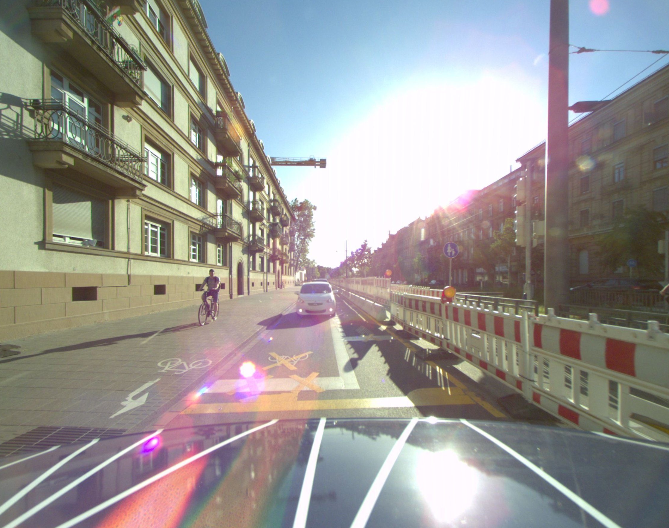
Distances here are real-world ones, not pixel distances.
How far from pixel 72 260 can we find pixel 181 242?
5.90m

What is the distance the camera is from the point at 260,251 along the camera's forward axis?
90.7 ft

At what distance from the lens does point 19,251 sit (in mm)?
6077

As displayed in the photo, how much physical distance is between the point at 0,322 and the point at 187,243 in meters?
8.53

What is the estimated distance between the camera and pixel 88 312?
7763mm

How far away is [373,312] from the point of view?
1092 cm

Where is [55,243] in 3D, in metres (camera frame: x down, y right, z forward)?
(-0.54, -7.62, 7.15)

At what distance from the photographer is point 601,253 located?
24.5m

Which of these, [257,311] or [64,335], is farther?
[257,311]

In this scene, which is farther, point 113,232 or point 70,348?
point 113,232

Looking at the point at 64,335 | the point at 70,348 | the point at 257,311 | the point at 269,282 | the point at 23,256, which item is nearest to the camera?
the point at 70,348

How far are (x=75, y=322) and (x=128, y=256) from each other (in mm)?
2904

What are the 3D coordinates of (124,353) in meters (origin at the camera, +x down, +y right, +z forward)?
(1.93, -4.54, 5.57)

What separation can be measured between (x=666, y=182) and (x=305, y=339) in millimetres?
34628

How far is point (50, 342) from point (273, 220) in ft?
108

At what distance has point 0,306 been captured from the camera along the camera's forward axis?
561 centimetres

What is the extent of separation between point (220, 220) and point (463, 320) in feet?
58.9

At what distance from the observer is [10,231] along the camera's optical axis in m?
5.93

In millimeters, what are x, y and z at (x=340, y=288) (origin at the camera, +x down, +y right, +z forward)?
(2976, 600, 32031)

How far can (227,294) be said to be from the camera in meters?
19.2

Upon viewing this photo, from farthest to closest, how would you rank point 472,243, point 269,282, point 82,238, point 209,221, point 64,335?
point 472,243
point 269,282
point 209,221
point 82,238
point 64,335

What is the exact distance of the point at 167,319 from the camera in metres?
9.88

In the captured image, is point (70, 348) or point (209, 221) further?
point (209, 221)
